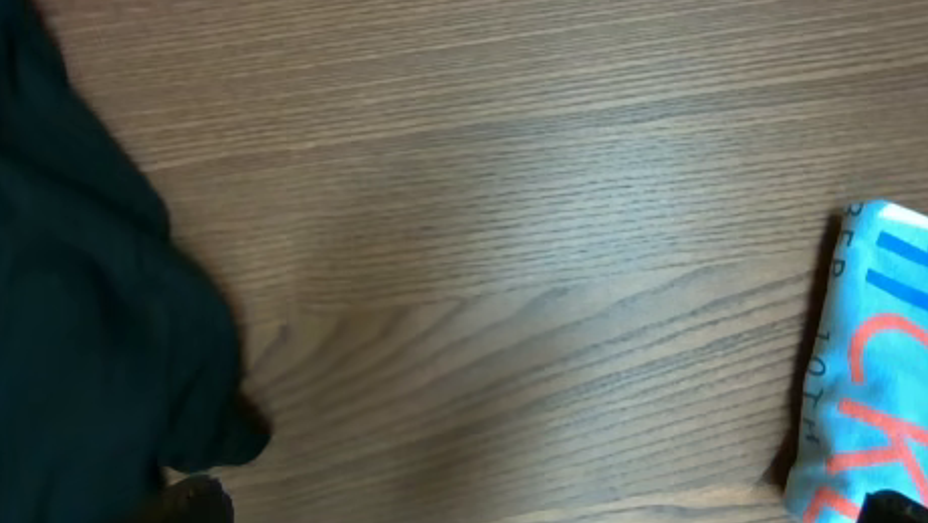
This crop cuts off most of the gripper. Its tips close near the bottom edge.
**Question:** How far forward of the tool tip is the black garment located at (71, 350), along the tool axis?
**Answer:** 189 mm forward.

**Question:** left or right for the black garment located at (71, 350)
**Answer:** left

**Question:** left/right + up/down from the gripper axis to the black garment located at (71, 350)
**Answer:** 224 mm left and 91 mm down.

